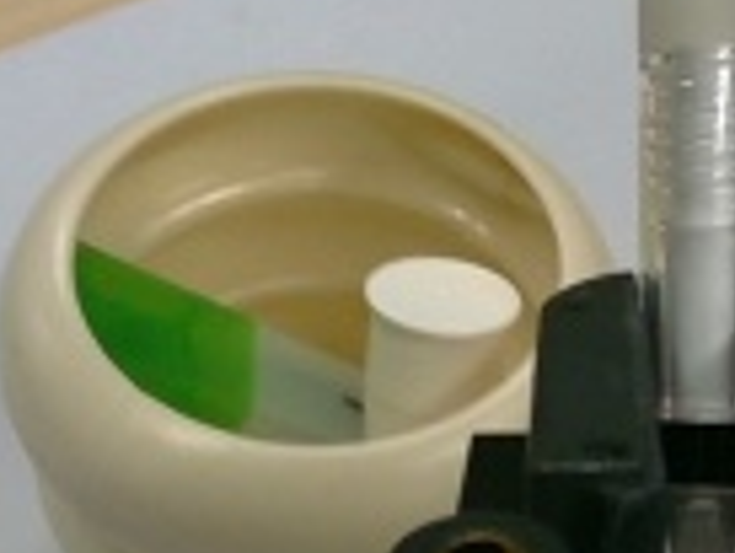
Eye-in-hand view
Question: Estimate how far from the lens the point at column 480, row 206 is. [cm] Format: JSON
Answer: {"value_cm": 21.8}

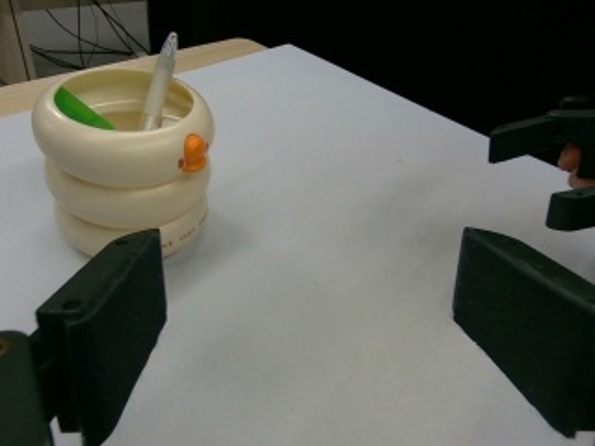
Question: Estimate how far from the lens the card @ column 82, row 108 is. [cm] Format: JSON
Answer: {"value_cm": 23.7}

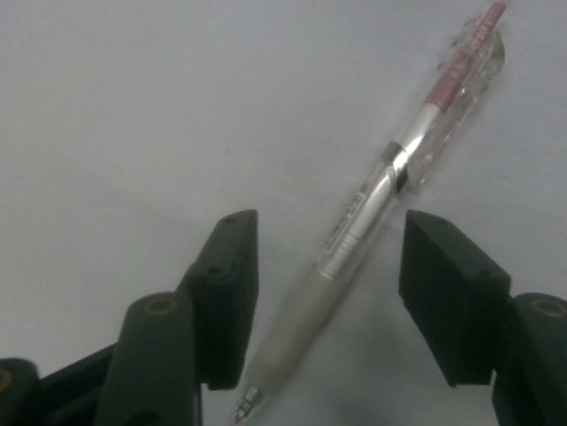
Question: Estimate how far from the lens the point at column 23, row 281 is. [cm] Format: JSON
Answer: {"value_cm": 13.6}

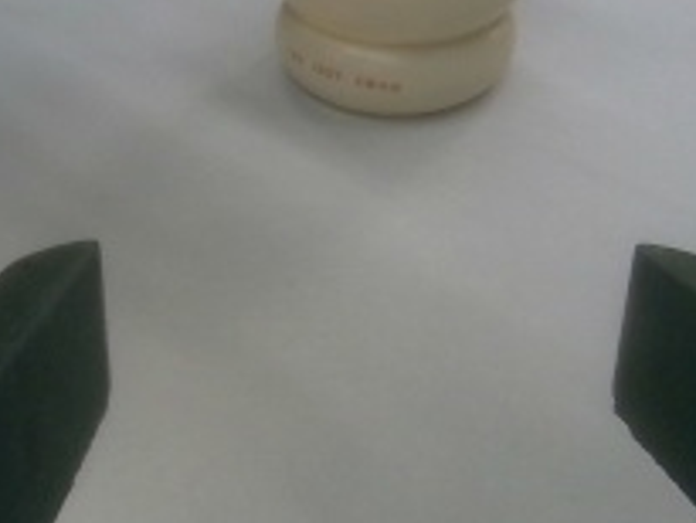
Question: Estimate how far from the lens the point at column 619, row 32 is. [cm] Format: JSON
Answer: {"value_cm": 36.2}

